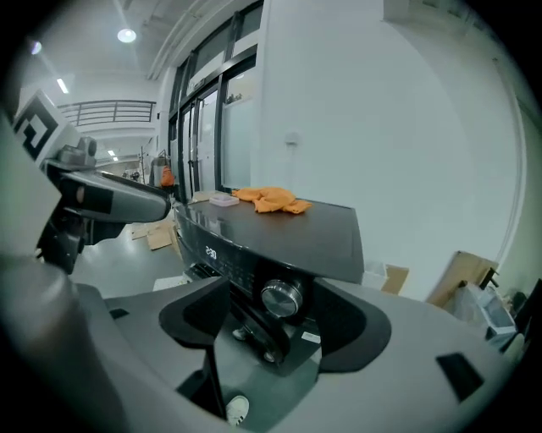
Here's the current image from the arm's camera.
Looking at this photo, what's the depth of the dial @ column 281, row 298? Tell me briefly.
It's 17.0 cm away.
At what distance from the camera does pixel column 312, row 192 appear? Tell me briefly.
Pixel column 312, row 192 sits about 88.3 cm away.
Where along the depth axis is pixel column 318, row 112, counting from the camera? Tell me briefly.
Depth: 70.0 cm.
